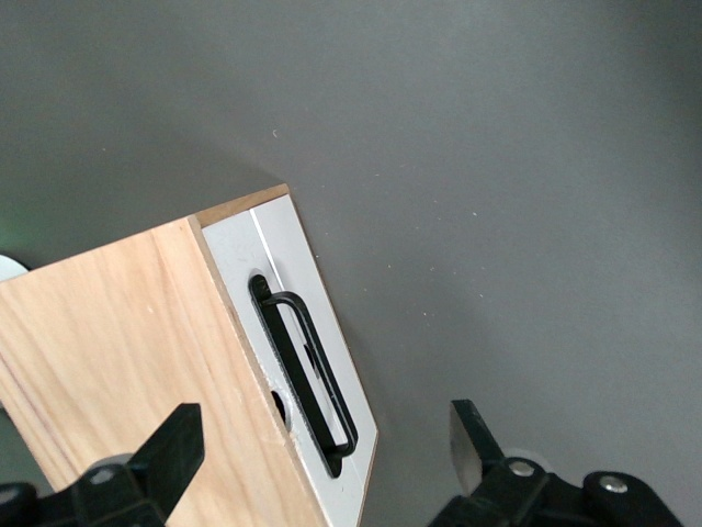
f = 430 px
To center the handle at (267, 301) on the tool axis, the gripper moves 63 millimetres to the left and 18 millimetres up.
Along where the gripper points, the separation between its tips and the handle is 193 millimetres.
